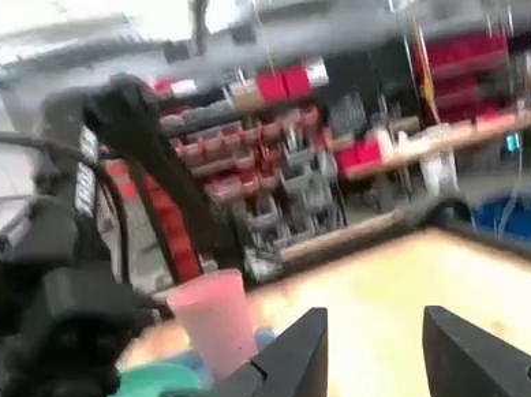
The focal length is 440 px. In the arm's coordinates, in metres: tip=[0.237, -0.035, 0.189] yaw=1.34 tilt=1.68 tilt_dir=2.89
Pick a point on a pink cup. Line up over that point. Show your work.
Pink cup: at (197, 304)
Going straight down, the gripper lands: below the picture
Error right in the picture ≈ -0.172 m
Error up in the picture ≈ 0.313 m
Picture right, in the arm's axes = (cos(yaw), sin(yaw)) = (cos(1.34), sin(1.34)) = (0.229, 0.973)
Picture up, in the arm's axes = (-sin(yaw), cos(yaw)) = (-0.973, 0.229)
Move = error right × picture right + error up × picture up = -0.172 × (0.229, 0.973) + 0.313 × (-0.973, 0.229) = (-0.344, -0.096) m
New position = tip + move = (0.237, -0.035) + (-0.344, -0.096) = (-0.107, -0.131) m
Length of the move = √((-0.344)² + (-0.096)²) = 0.357 m
Already lined up (within 0.02 m)? 0.357 ≥ 0.02, so no
